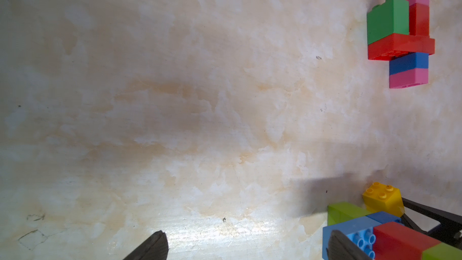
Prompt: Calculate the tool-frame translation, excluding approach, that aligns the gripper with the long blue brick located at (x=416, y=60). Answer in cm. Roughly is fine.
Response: 23 centimetres right / 8 centimetres up

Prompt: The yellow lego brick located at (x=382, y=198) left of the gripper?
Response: no

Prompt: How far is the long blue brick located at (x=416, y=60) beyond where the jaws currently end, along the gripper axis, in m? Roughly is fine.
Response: 0.19 metres

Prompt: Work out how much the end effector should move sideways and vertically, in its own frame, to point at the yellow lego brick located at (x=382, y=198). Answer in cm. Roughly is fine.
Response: 19 centimetres right / 7 centimetres down

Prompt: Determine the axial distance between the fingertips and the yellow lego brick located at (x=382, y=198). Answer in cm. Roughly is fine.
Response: 11 centimetres

